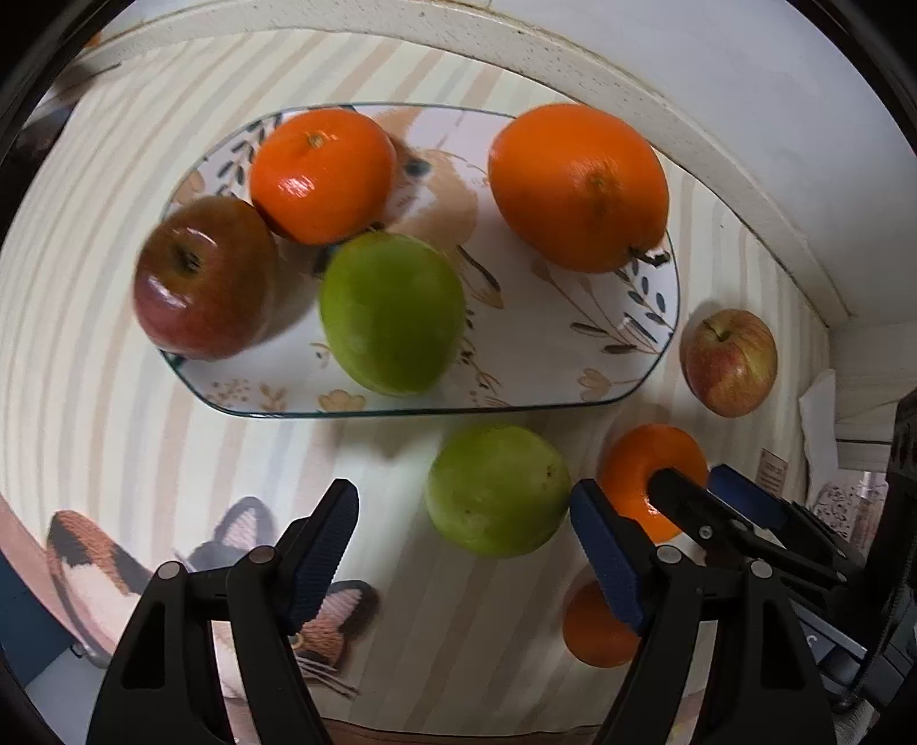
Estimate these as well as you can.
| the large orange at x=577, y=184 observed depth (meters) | 0.107 |
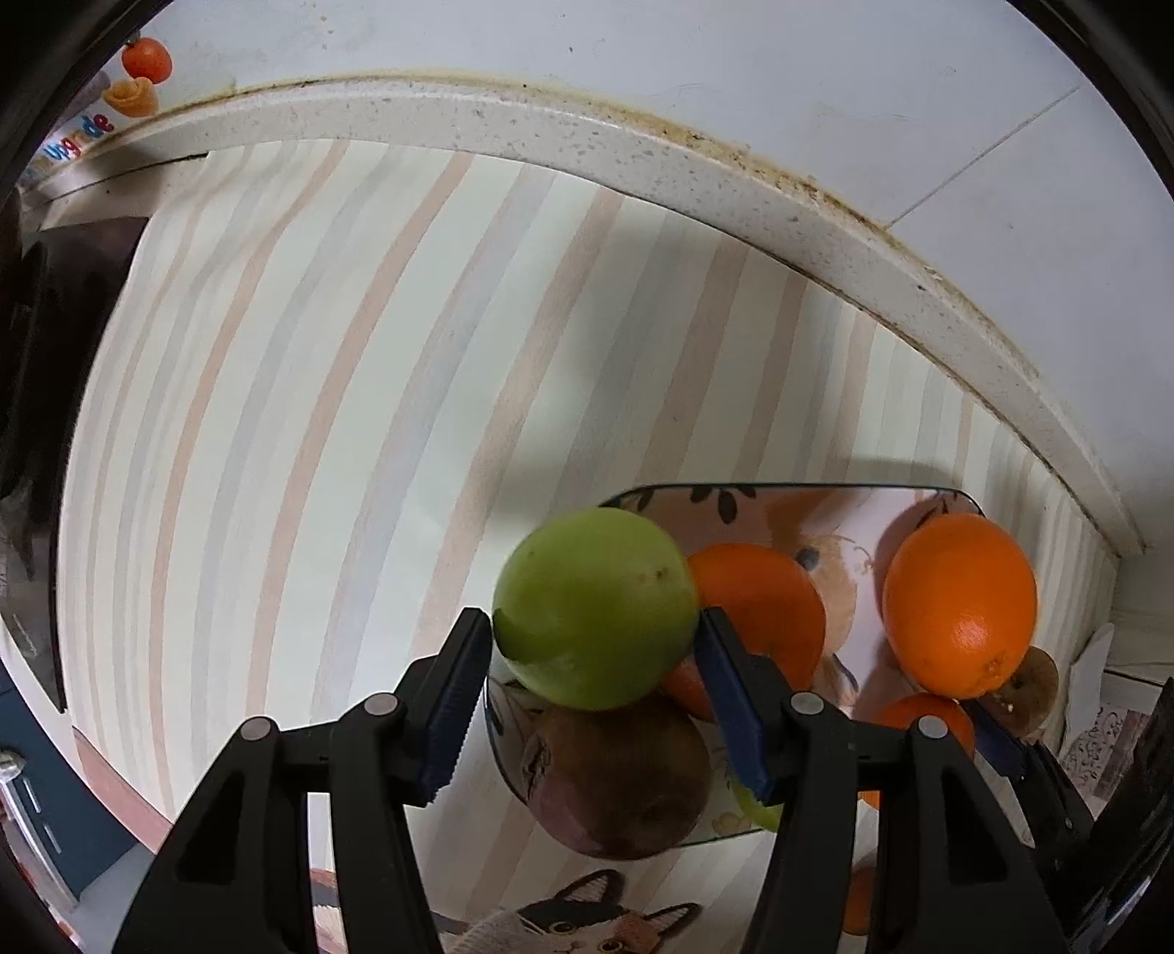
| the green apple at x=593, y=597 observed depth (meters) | 0.090 |
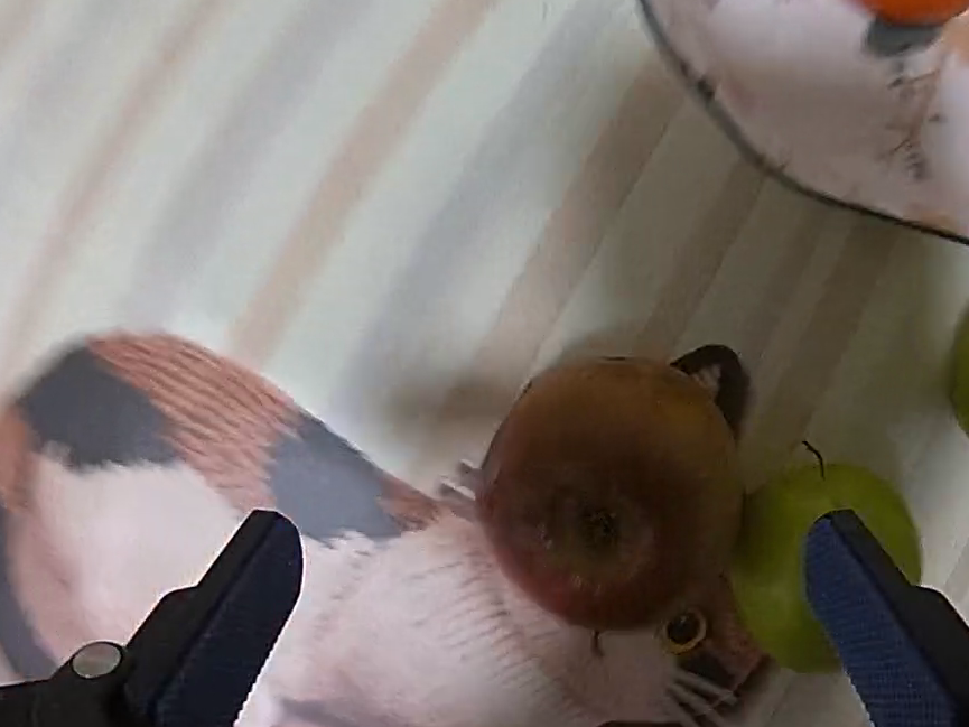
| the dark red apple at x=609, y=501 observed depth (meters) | 0.135 |
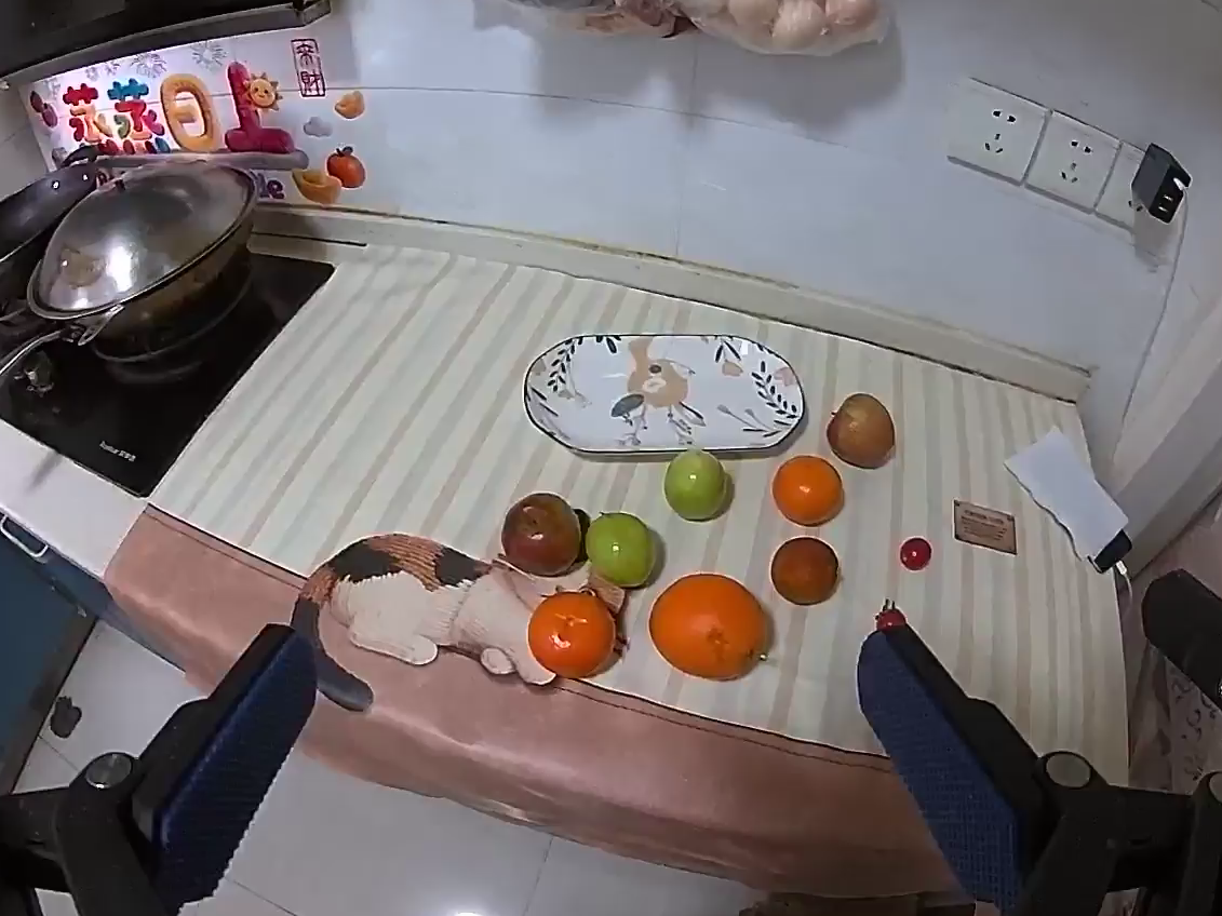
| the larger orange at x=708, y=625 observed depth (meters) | 0.441 |
